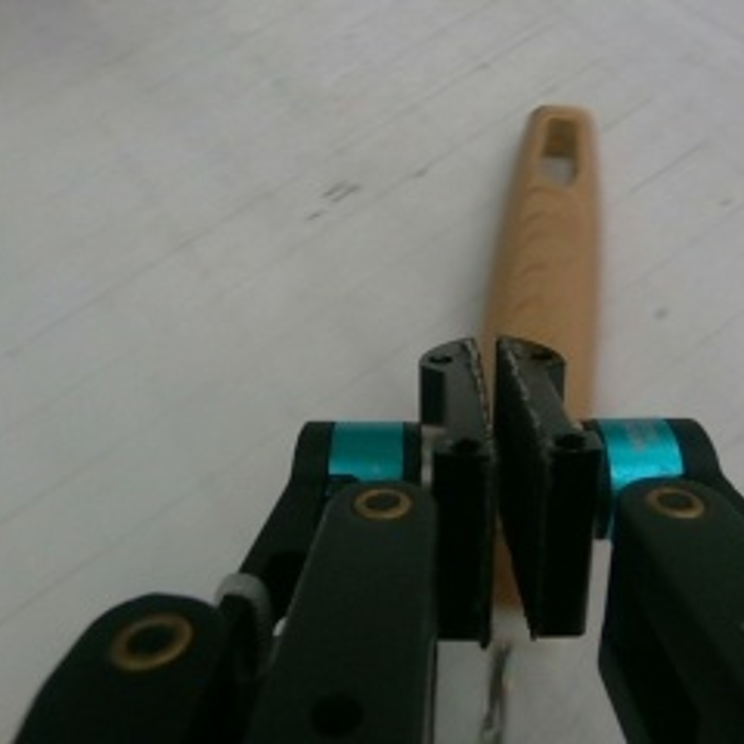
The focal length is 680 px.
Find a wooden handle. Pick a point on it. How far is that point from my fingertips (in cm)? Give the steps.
Where the fingertips would meet: at (467, 423), depth: about 11.2 cm
Wooden handle: at (544, 265), depth: about 14.2 cm
Ahead = object depth - fingertip depth = 14.2 - 11.2 = 3.0 cm
Right of the fingertips: about 1.9 cm
Down from the fingertips: about -3.1 cm
Distance = sqrt(ahead^2 + right^2 + down^2) = sqrt(3.0^2 + 1.9^2 + (-3.1)^2) = 4.7 cm
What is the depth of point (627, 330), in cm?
14.9
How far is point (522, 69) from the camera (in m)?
0.186
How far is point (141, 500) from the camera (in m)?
0.145
